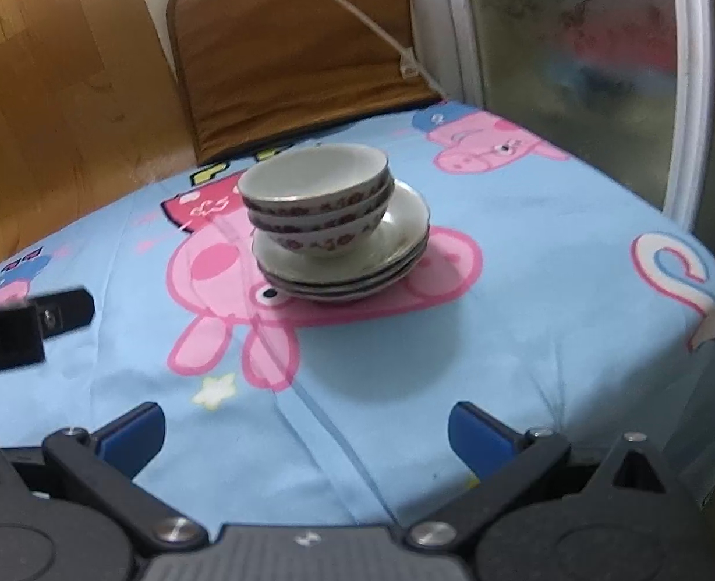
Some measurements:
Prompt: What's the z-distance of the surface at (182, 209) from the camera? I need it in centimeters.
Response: 44.6

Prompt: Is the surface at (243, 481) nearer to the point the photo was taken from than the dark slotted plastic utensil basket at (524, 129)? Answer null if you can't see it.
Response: null

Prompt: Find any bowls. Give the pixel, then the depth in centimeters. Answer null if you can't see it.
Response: (317, 197), 22.4 cm

